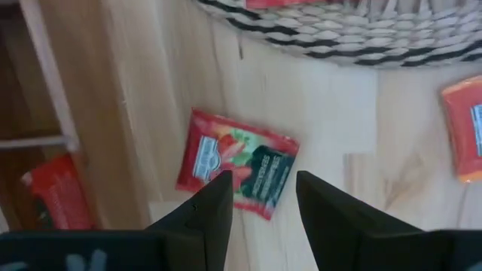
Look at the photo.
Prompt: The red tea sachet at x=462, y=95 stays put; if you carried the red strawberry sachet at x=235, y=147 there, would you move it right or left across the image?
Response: Right.

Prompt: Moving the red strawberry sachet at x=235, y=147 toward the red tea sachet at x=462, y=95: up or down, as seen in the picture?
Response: Up.

